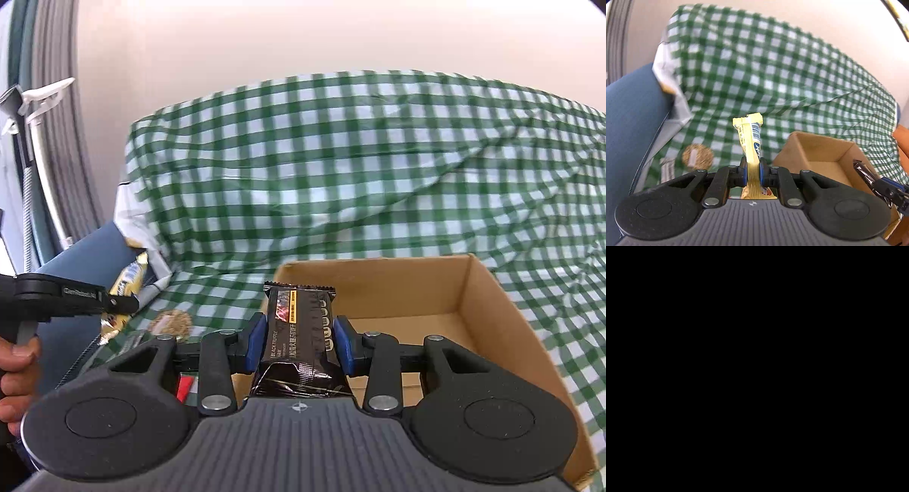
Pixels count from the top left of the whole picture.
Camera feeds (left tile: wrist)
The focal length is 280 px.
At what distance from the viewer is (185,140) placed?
60.6 centimetres

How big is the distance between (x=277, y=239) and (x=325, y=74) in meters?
0.404

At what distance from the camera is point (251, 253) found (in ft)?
2.097

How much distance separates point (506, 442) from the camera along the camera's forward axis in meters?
0.036

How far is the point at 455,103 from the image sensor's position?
1.703 feet

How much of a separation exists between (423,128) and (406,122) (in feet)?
0.134

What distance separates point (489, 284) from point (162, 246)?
2.103ft

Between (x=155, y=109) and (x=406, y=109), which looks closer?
(x=406, y=109)

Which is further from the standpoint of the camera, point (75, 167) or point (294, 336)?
point (75, 167)

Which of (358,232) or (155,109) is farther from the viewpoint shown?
(155,109)

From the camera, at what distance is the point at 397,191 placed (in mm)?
556

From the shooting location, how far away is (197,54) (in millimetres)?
655

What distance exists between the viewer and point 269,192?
59.4 cm

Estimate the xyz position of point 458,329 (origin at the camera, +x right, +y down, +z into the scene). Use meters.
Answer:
(0.235, 0.112, 0.364)

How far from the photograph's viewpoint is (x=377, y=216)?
589 millimetres

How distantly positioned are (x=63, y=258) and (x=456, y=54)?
1.093m

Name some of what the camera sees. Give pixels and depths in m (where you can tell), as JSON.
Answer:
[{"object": "red packet", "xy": [184, 387]}, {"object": "black snack packet", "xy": [300, 326], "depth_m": 0.117}]

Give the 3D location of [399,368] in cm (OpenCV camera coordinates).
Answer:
(2.7, 3.2, 7.1)
